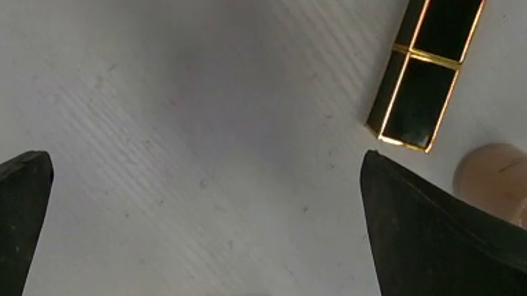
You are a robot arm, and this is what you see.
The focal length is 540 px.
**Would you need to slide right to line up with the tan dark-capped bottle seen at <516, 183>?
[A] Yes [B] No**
A

